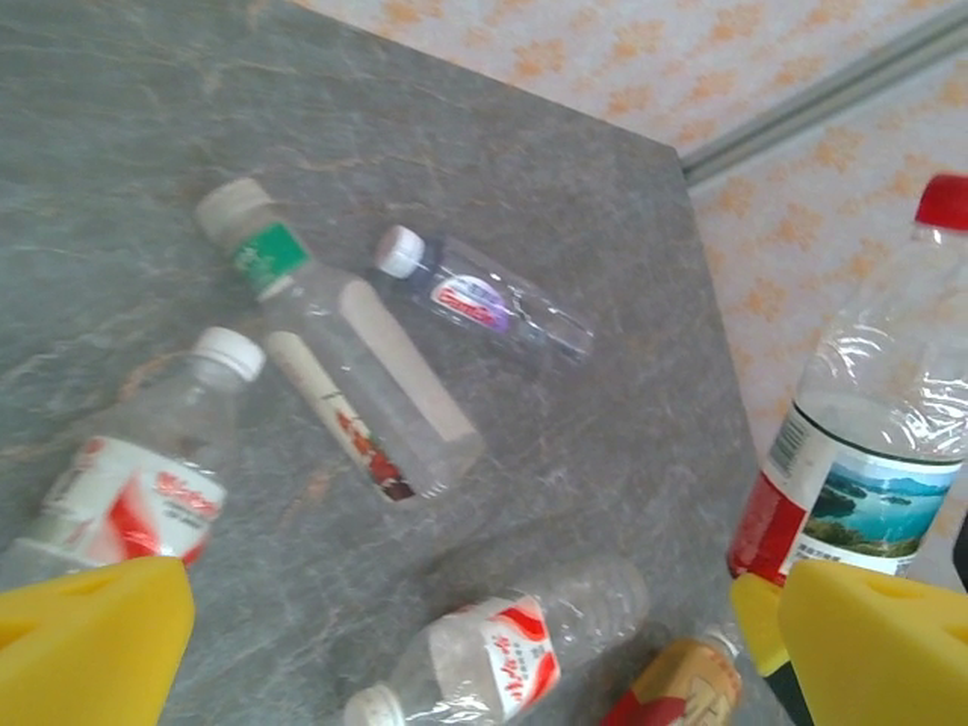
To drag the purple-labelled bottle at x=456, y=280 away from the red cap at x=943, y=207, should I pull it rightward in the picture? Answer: No.
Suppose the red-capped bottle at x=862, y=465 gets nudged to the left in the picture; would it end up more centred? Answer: Yes.
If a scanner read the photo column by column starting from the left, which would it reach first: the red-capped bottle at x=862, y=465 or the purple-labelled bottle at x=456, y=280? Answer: The purple-labelled bottle.
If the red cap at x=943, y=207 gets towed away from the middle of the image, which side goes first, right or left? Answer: Right.
